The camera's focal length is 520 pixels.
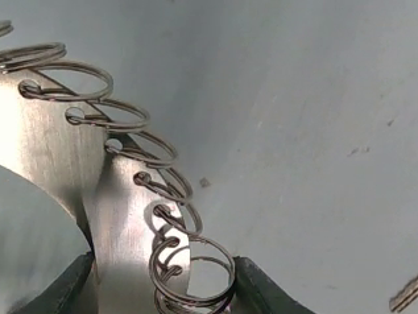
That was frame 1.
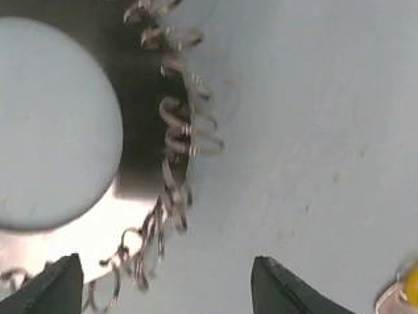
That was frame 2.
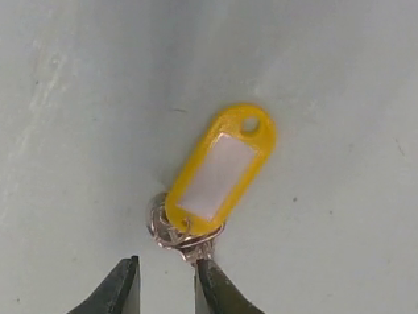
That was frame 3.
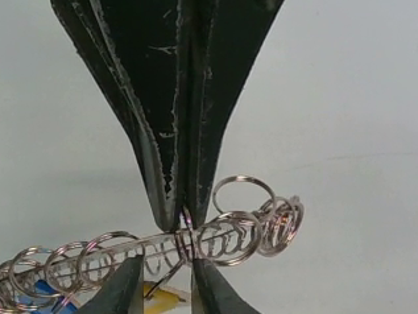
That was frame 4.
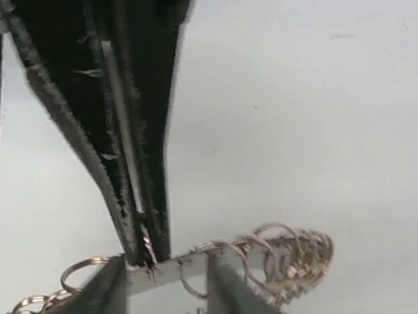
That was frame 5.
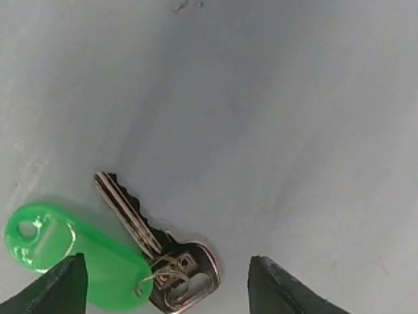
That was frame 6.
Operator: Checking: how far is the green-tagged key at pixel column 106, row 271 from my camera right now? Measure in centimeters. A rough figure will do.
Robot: 16
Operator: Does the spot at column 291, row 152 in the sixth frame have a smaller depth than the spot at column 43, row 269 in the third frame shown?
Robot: yes
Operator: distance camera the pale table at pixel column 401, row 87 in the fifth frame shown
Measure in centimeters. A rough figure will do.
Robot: 48
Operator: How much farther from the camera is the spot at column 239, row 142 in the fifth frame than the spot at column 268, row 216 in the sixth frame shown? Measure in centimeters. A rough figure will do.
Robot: 27
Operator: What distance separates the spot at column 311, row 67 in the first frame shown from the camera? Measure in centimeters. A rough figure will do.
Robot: 19
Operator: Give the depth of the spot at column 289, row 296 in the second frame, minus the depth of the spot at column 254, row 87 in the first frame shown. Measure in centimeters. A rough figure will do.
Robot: -8
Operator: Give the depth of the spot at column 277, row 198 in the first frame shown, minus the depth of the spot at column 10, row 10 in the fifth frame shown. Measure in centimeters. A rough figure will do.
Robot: 9
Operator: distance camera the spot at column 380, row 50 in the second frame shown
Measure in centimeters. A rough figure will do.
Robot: 20
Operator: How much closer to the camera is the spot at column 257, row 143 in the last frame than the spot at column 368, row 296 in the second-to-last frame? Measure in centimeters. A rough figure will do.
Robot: 22
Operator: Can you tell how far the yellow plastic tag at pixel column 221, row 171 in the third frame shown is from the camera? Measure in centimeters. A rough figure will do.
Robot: 17
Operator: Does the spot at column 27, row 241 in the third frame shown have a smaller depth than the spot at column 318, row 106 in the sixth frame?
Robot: no
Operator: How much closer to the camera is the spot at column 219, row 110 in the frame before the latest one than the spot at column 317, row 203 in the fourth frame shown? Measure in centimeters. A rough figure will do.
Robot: 7
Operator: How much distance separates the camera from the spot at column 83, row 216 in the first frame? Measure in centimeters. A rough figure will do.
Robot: 15
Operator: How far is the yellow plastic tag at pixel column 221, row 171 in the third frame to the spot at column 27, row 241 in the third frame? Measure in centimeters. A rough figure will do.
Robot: 7
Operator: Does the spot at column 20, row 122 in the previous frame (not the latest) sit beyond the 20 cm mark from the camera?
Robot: yes
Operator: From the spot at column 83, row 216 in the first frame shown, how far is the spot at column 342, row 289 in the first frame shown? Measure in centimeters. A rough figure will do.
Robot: 13
